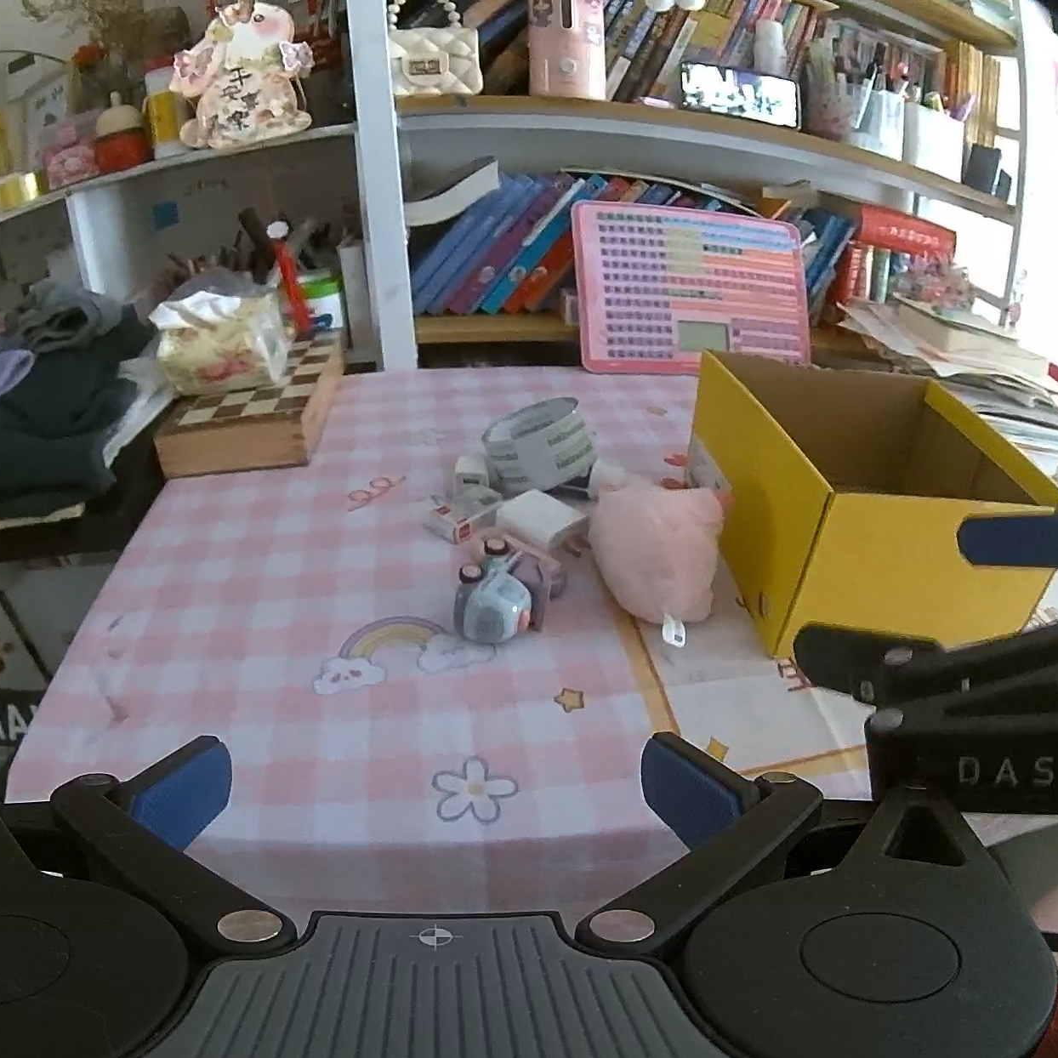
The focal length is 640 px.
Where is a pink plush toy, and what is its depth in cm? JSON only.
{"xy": [657, 545], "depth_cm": 34.2}
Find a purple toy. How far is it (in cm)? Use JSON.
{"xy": [543, 569], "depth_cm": 40.3}
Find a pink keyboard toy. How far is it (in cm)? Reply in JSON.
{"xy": [692, 286], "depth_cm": 67.7}
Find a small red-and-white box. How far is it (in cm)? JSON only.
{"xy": [457, 518], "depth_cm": 45.5}
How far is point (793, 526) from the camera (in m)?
0.315
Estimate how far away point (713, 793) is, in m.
0.101
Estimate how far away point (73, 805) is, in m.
0.081
